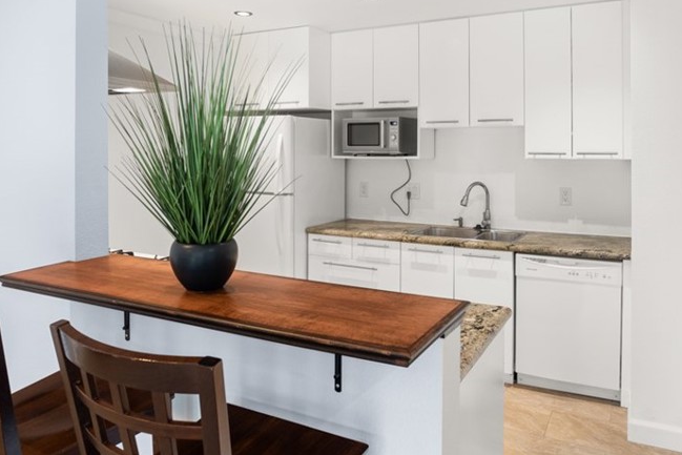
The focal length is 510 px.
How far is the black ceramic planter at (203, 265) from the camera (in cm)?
139.6
